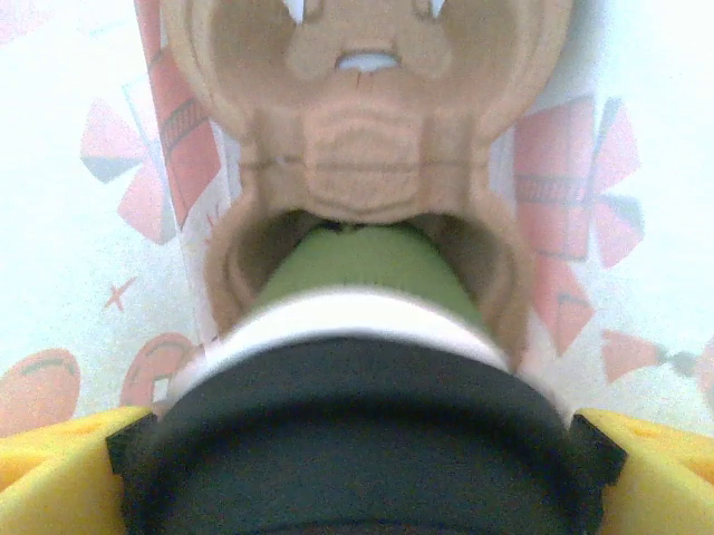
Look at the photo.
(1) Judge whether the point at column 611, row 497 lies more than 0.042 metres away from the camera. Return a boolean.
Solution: true
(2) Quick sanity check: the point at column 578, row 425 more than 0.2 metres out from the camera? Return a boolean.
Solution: false
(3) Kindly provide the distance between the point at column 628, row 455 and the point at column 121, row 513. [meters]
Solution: 0.091 metres
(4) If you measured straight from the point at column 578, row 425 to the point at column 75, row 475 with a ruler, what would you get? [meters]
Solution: 0.093 metres
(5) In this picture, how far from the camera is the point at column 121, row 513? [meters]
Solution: 0.079 metres
